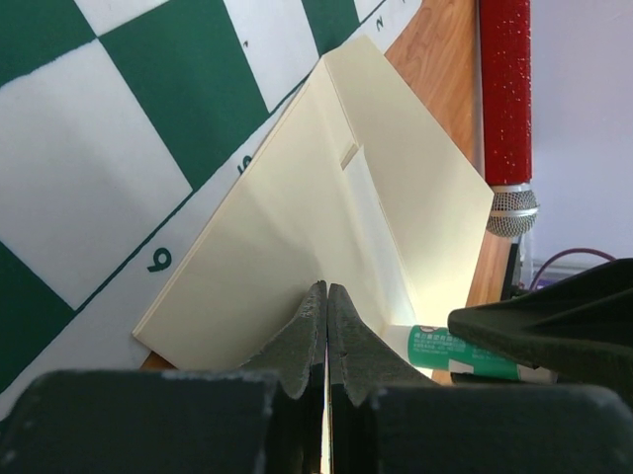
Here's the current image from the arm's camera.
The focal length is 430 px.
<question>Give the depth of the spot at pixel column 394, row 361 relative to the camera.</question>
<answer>82 mm</answer>
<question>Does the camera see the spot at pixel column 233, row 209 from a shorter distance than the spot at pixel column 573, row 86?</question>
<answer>Yes</answer>
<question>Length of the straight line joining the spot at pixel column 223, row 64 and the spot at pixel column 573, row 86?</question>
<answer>686 mm</answer>
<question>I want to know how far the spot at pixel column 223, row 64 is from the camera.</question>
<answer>109 mm</answer>
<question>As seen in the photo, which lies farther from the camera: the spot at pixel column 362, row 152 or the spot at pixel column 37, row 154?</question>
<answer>The spot at pixel column 362, row 152</answer>
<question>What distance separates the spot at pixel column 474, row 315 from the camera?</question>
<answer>181 mm</answer>
